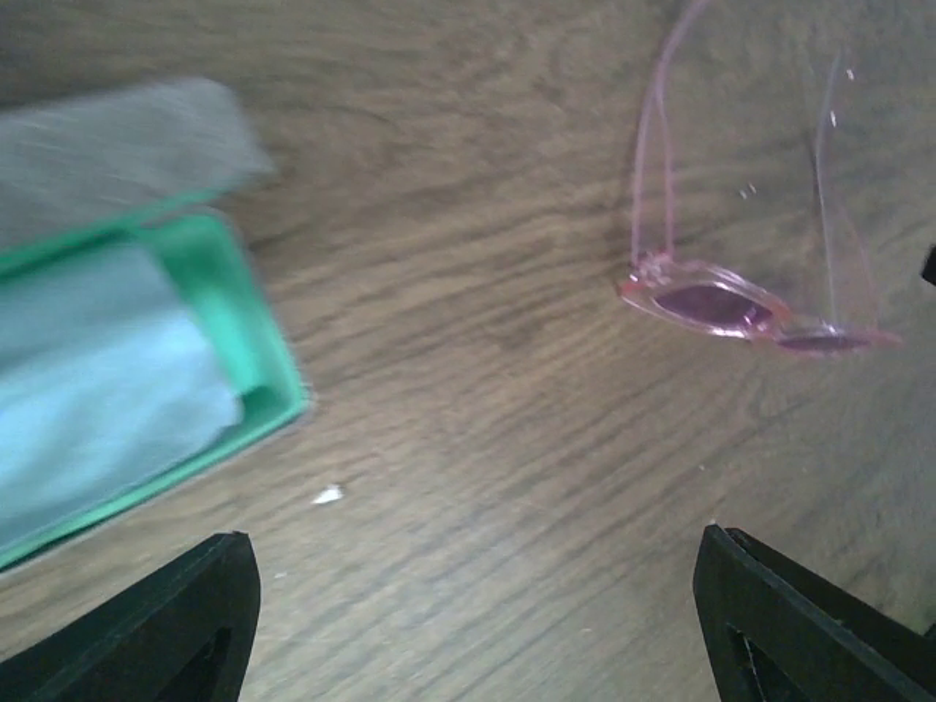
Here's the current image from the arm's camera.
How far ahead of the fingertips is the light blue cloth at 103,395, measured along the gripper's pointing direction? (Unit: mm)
57mm

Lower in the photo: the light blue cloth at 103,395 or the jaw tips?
the jaw tips

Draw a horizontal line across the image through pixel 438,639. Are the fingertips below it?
no

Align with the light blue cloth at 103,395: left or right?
left

